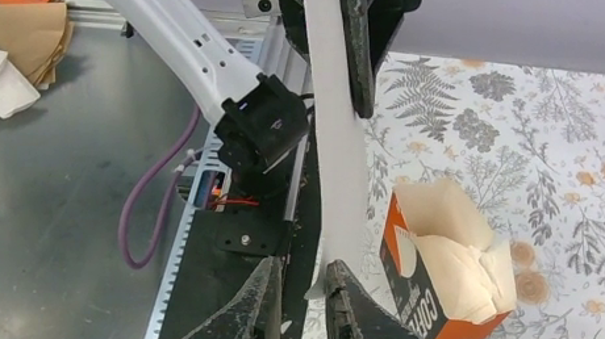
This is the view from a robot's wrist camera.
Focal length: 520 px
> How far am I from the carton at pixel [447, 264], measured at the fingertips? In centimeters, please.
34 centimeters
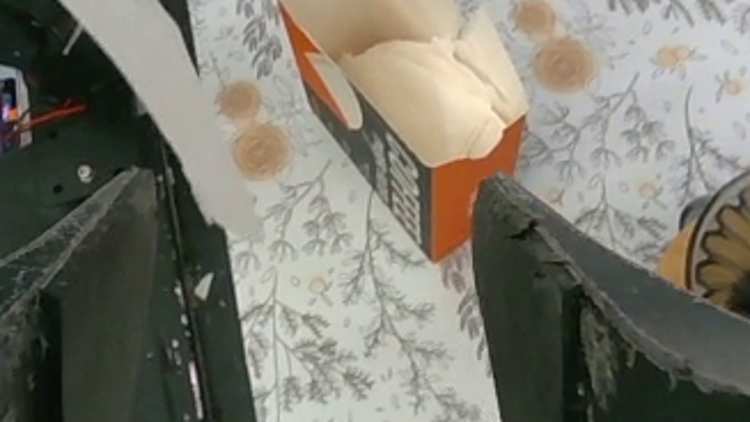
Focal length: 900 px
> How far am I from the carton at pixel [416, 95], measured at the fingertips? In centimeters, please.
32 centimeters
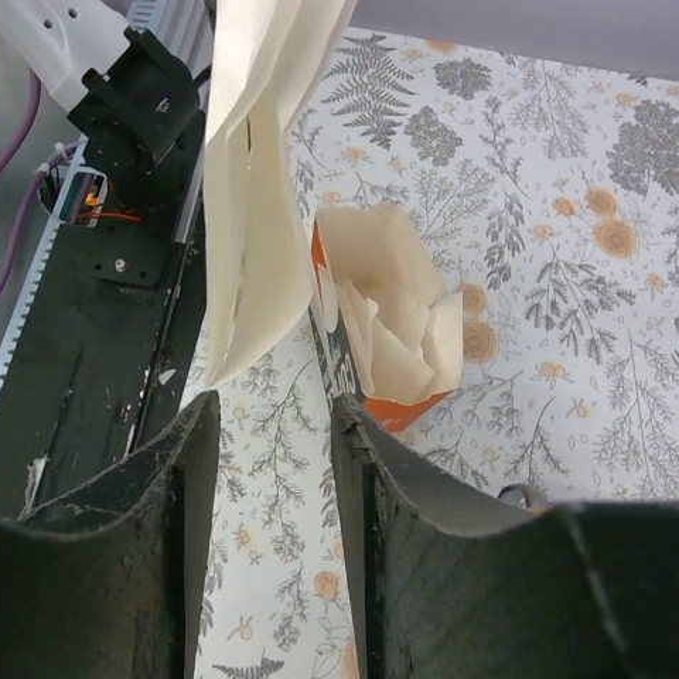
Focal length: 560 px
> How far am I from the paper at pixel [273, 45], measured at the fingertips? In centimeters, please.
9 centimeters
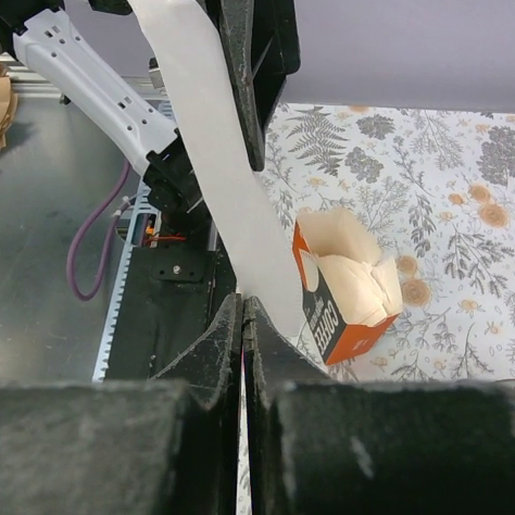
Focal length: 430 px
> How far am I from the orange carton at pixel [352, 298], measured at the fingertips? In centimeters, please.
31 centimeters
